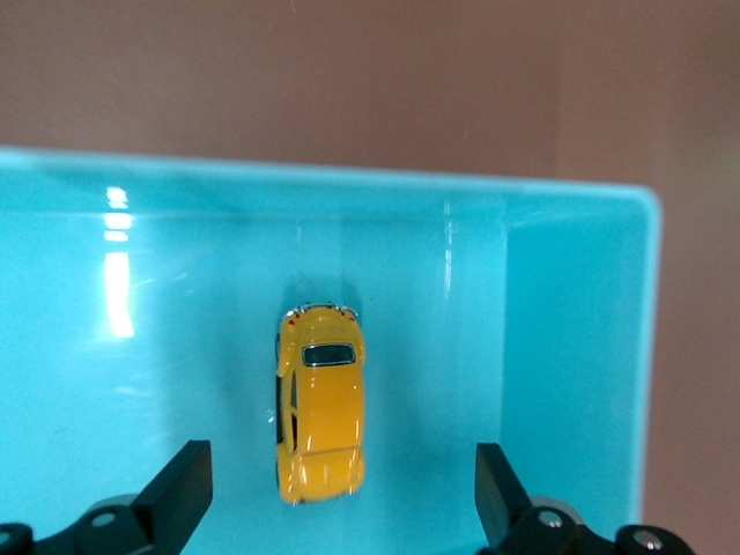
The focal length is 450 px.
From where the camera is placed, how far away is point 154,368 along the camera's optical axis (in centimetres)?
22.2

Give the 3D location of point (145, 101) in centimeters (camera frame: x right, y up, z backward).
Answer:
(-11.0, 8.7, -21.4)

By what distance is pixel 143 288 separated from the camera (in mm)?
215

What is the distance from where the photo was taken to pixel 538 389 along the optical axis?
27.0 centimetres

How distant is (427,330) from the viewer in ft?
0.89

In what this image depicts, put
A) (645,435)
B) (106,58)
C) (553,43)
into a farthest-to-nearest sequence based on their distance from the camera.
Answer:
(645,435)
(553,43)
(106,58)

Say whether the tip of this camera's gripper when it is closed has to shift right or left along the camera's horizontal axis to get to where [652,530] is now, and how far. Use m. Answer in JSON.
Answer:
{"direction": "right", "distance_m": 0.071}

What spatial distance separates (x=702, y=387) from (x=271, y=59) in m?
0.40

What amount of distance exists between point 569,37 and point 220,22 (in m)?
0.22

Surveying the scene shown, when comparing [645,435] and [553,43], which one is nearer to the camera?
[553,43]

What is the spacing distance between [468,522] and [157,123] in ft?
0.99

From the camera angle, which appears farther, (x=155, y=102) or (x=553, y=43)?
(x=553, y=43)

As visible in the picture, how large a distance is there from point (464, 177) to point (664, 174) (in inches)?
6.79

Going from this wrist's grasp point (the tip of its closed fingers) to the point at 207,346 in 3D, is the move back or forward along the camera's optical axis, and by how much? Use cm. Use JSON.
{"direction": "forward", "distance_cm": 6.5}

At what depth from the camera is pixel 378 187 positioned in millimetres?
172

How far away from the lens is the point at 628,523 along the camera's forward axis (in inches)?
8.55

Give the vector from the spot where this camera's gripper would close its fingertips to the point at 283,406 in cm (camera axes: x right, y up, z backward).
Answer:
(-3.3, 0.3, -5.1)

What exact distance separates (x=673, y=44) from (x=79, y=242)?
0.40 m

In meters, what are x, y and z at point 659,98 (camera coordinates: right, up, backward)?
(0.208, 0.134, -0.324)

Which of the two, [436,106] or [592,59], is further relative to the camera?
[592,59]

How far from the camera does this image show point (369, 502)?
271mm

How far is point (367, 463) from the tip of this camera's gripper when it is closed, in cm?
11.4

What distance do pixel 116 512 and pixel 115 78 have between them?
193mm

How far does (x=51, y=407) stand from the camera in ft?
0.69

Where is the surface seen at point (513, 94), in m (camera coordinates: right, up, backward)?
(0.089, 0.119, -0.282)

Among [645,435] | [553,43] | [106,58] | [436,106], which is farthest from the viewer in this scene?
[645,435]

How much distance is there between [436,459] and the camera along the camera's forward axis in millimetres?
284
